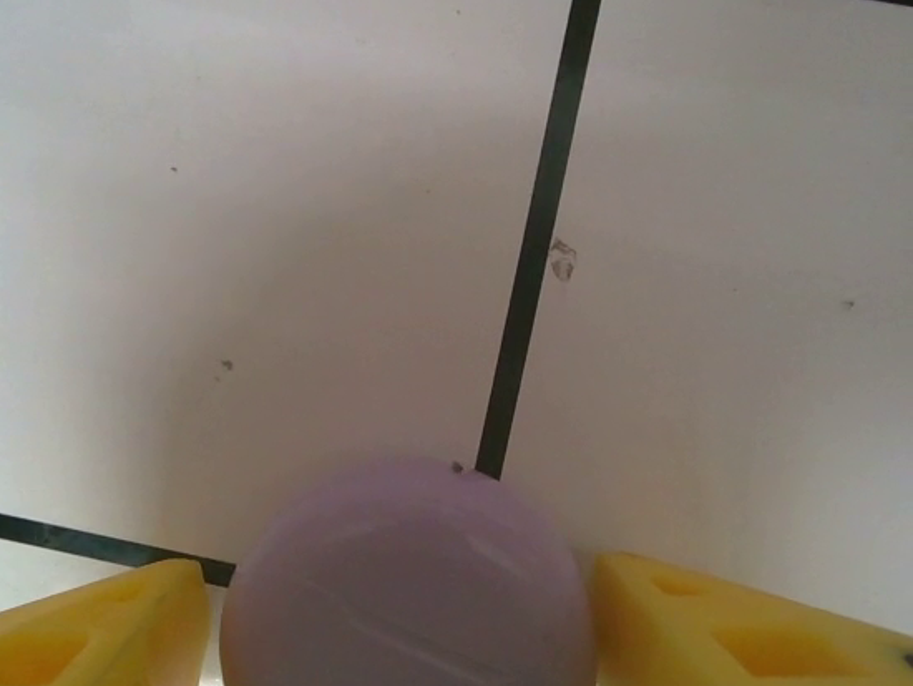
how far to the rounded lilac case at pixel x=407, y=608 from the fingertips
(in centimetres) 1.4
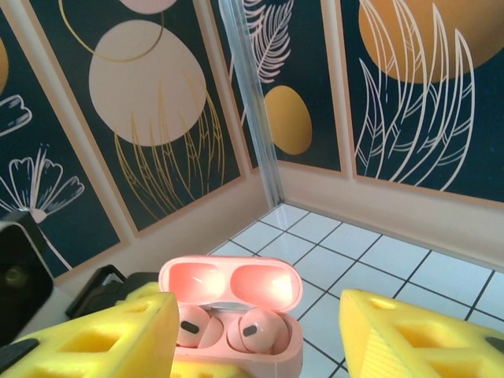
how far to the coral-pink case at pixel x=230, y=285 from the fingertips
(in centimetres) 3.6
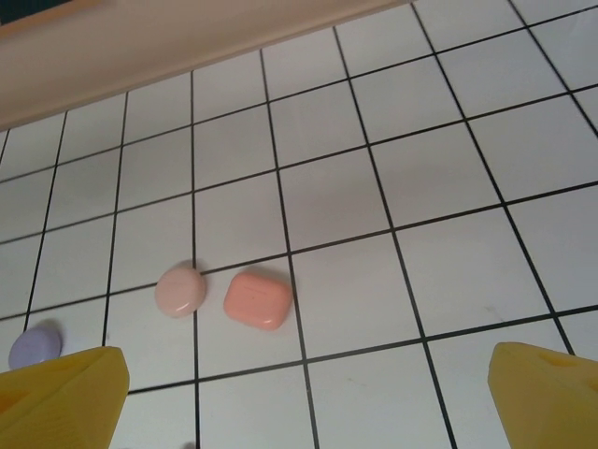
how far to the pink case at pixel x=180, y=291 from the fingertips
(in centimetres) 27.7
